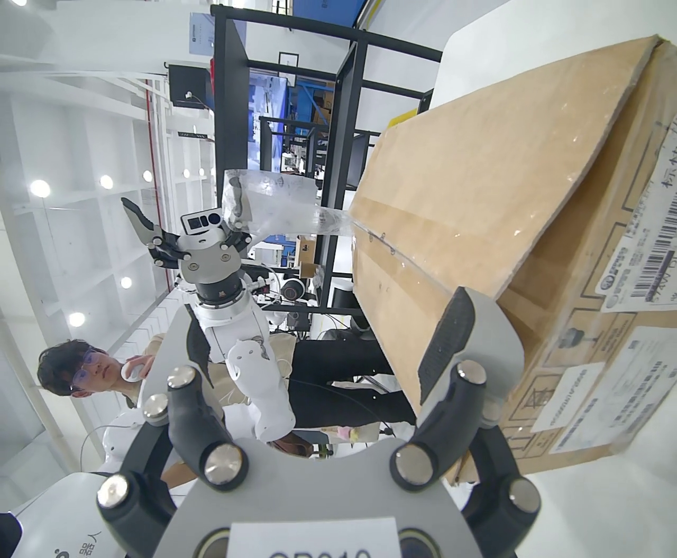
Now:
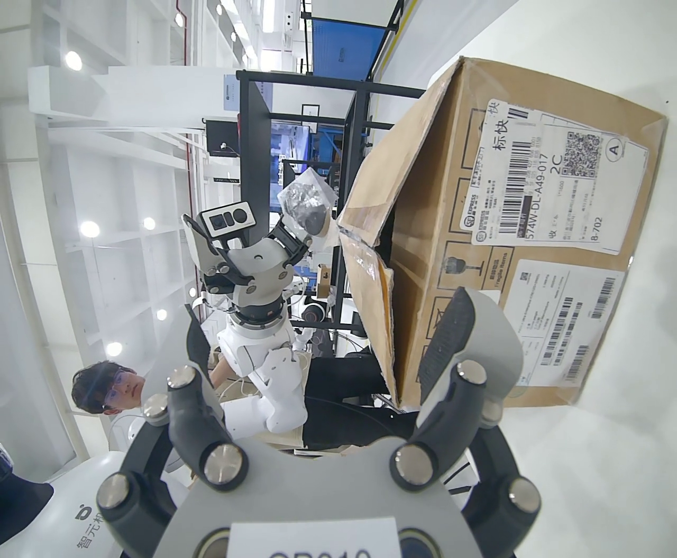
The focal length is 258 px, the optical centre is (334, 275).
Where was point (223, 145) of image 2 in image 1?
[188, 94]
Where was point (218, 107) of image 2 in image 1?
[183, 50]
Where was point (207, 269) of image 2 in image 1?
moved
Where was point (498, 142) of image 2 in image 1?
[668, 177]
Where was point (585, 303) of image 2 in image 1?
[669, 364]
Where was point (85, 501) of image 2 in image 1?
[60, 542]
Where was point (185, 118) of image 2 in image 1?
[145, 62]
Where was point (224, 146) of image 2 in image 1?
[190, 95]
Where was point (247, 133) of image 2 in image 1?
[223, 84]
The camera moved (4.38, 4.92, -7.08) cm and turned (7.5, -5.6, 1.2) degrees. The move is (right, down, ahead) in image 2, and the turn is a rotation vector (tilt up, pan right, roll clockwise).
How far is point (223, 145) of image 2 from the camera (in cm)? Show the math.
In image 1: (188, 94)
Lens distortion: too large to triangulate
Depth: about 349.7 cm
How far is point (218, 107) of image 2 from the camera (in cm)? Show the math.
In image 1: (183, 50)
Lens distortion: too large to triangulate
Depth: about 324.3 cm
